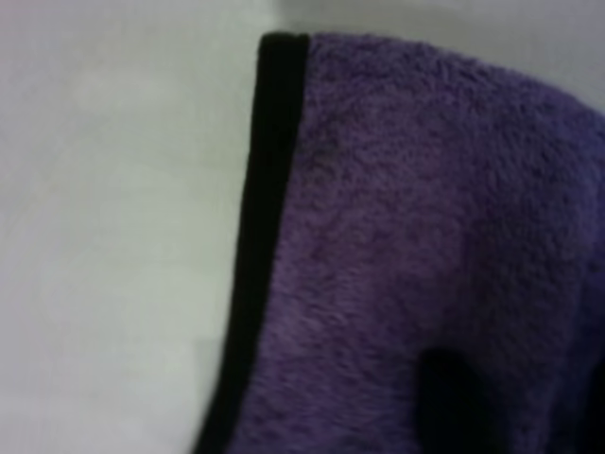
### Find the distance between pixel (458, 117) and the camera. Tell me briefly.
11.0 centimetres.

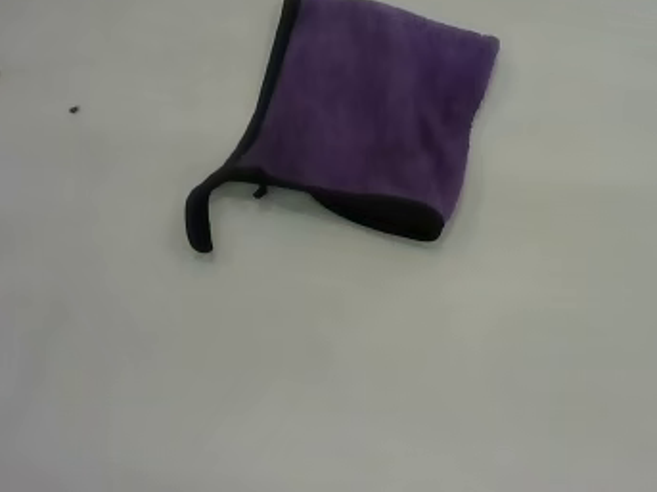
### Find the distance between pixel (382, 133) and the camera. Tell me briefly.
56.1 centimetres.

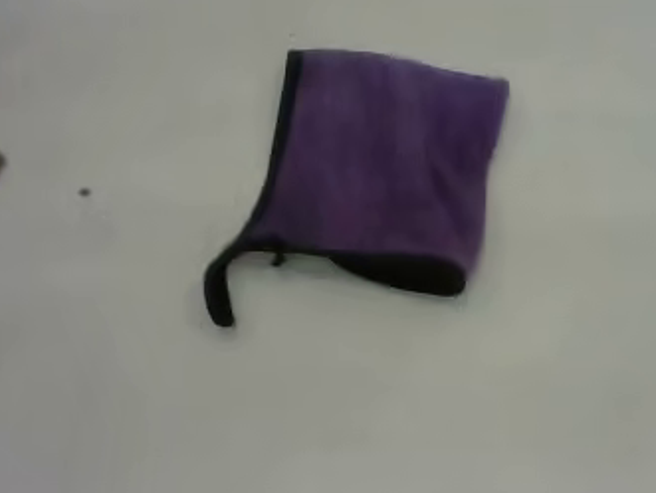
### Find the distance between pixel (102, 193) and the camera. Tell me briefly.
59.2 centimetres.

